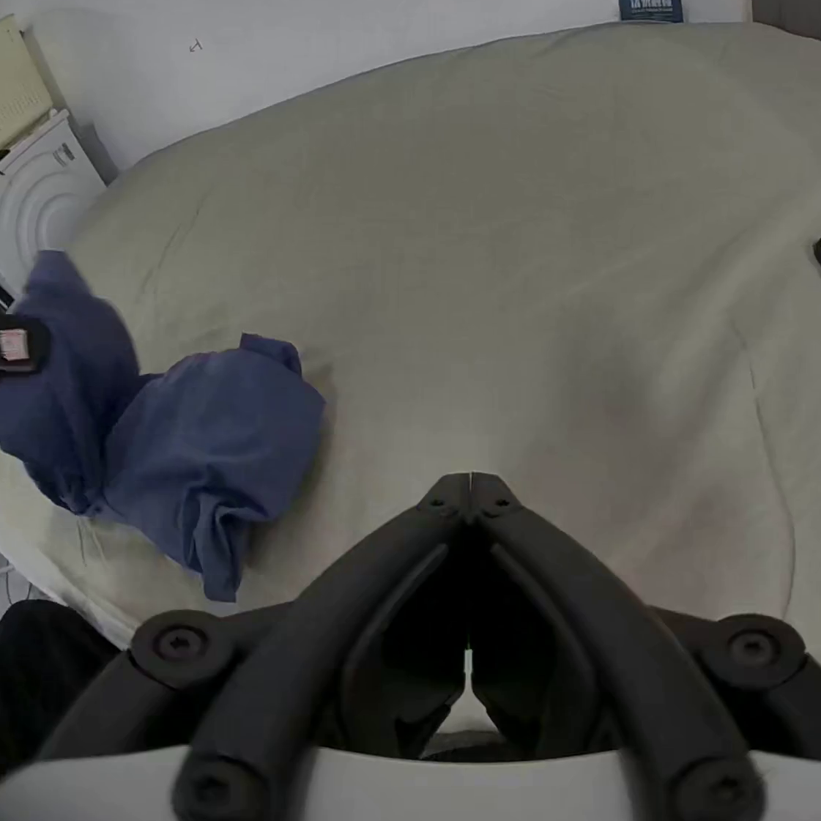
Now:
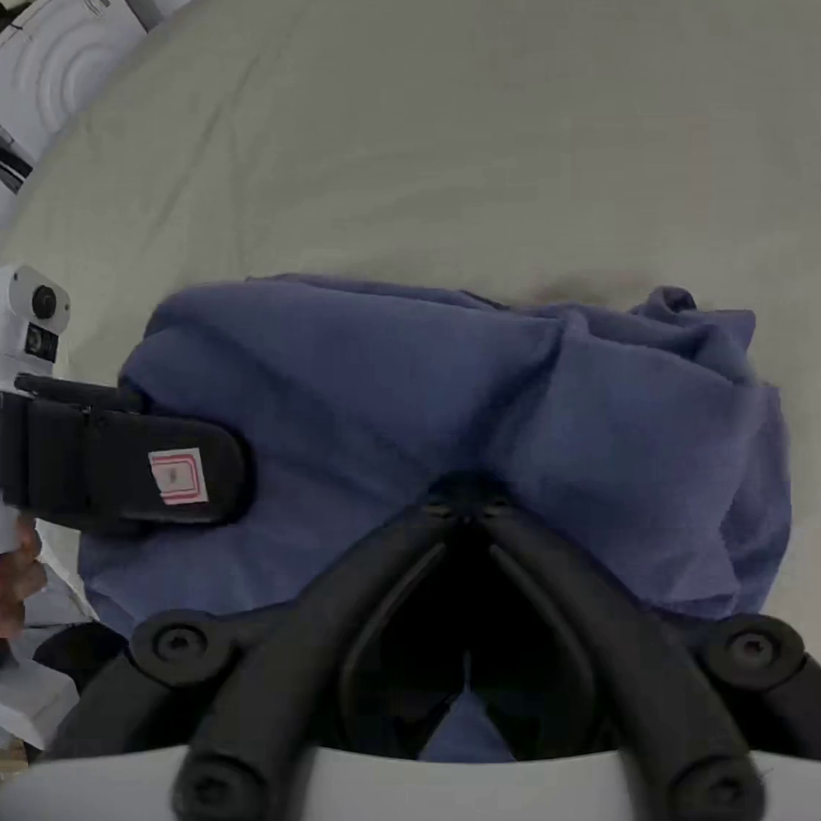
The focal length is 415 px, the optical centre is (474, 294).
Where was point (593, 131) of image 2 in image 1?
[313, 276]
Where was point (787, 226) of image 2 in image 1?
[396, 309]
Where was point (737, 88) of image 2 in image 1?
[412, 224]
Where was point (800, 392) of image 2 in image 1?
[373, 399]
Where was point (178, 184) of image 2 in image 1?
[124, 320]
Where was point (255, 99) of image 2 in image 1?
[169, 266]
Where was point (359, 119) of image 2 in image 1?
[214, 281]
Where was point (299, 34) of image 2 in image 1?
[200, 214]
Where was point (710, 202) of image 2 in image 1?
[355, 305]
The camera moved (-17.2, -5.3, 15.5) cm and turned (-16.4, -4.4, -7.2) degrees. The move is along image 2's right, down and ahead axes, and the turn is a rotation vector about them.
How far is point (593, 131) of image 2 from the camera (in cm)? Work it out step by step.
In image 1: (313, 276)
Lens distortion: too large to triangulate
Depth ≈ 19.7 cm
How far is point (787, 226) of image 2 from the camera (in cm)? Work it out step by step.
In image 1: (396, 309)
Lens distortion: too large to triangulate
Depth ≈ 15.1 cm
